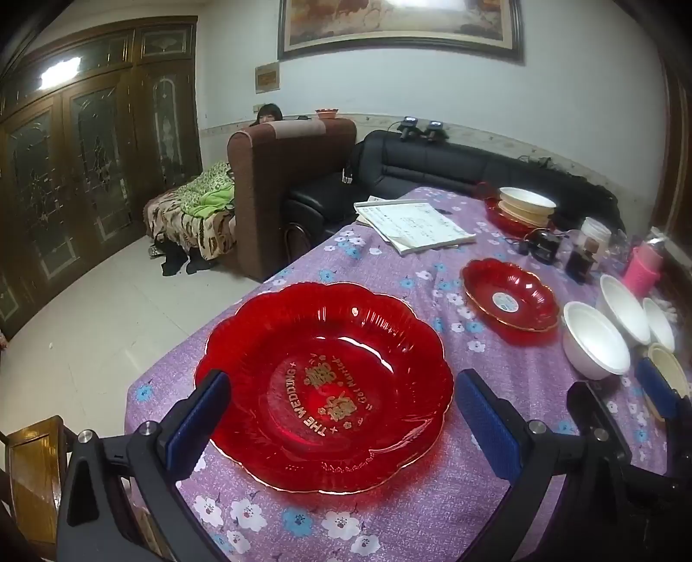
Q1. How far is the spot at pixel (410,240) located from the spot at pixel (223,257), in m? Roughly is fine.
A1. 1.5

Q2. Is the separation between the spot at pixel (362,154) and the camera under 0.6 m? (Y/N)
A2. N.

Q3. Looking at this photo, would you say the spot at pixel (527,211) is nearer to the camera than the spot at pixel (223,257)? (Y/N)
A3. Y.

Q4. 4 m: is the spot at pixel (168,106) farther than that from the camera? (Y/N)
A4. N.

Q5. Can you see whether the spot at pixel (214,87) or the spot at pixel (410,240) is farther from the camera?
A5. spot at pixel (214,87)

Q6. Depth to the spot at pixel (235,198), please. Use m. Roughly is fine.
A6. 1.2

